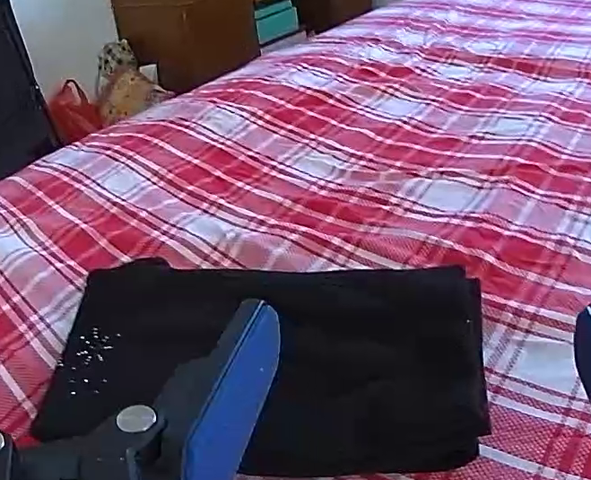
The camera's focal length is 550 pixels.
Which one's further back, point <492, 57> or point <271, 223>?
point <492, 57>
Which one's further back, point <585, 469> or point <566, 161>?
point <566, 161>
Which one's further back, point <385, 79> or point <94, 66>?
point <94, 66>
Say the depth of point <570, 472>.
26.7 cm
What distance is there between point <94, 66> and point <271, 223>?
198.8 cm
